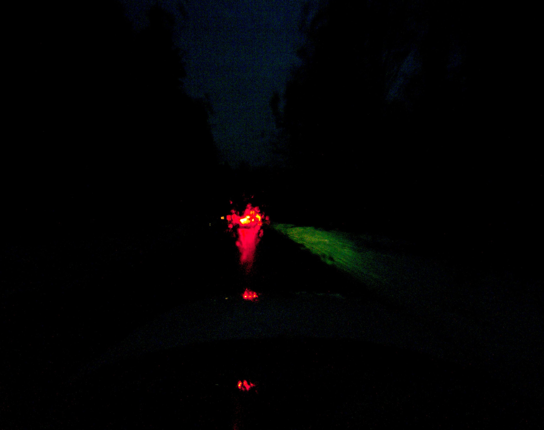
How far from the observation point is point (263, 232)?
17272mm

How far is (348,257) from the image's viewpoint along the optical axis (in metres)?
7.00

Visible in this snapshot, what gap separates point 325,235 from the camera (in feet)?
39.5

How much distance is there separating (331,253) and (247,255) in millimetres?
3140

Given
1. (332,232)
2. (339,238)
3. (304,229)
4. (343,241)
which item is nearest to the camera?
(343,241)

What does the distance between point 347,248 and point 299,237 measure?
189 inches

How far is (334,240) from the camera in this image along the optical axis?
414 inches

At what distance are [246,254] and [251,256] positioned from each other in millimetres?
394

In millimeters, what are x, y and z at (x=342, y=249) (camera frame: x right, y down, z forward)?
(2634, 1410, 8037)

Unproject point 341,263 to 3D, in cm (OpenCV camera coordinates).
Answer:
(203, 149, 624)

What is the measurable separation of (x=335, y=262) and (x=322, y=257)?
0.69m

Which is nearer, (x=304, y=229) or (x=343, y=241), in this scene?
(x=343, y=241)

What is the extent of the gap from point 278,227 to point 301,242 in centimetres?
1136

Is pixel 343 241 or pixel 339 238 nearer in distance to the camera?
pixel 343 241

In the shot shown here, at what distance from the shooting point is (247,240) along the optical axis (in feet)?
39.9

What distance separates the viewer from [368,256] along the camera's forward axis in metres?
6.50

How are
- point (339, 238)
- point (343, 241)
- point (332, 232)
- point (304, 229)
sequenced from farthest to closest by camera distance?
point (304, 229) > point (332, 232) > point (339, 238) > point (343, 241)

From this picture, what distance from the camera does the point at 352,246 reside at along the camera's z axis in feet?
28.0

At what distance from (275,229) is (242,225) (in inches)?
275

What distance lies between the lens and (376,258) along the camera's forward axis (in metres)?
6.35

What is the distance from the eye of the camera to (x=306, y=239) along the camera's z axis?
38.1 feet

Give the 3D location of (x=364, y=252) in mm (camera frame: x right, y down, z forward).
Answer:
(3062, 1326, 7006)
